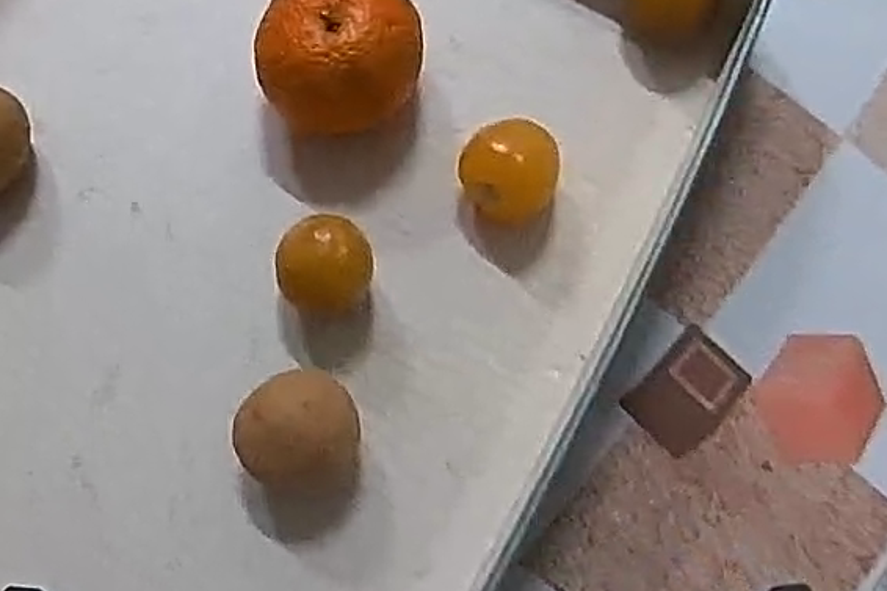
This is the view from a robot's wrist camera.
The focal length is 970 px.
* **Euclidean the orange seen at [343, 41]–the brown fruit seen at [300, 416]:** 7.7 cm
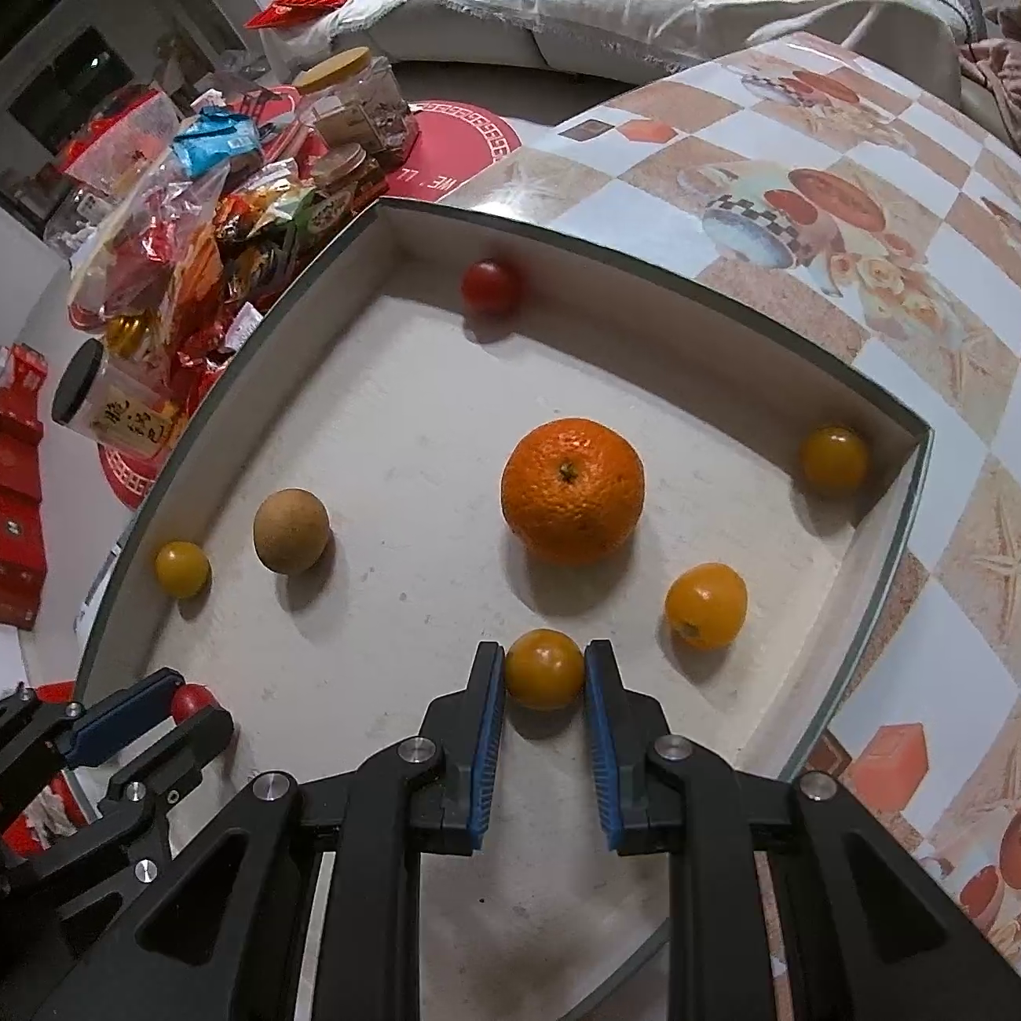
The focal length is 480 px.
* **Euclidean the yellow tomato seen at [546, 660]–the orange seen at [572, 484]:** 4.2 cm
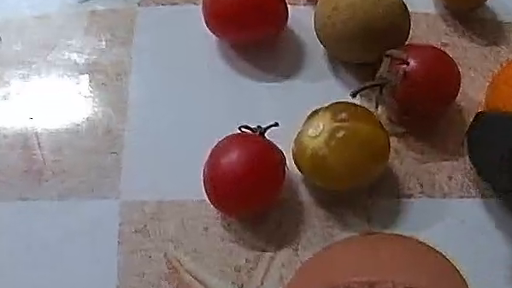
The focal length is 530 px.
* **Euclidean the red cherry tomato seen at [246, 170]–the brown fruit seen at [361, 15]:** 5.2 cm
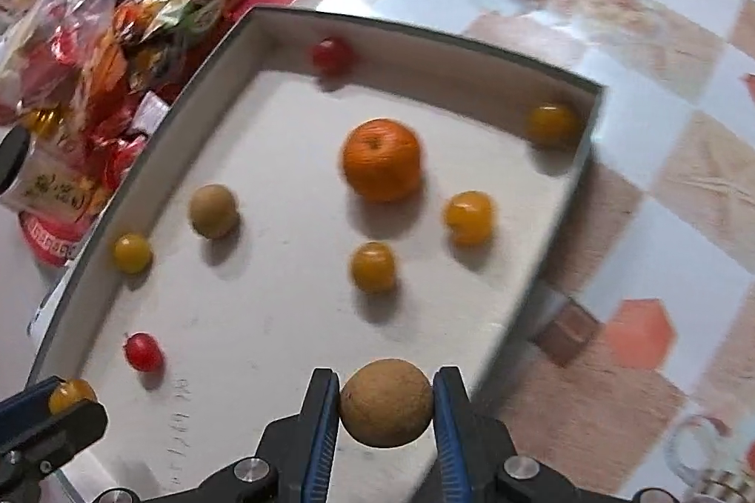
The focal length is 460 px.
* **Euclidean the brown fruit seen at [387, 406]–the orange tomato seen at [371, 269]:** 8.0 cm
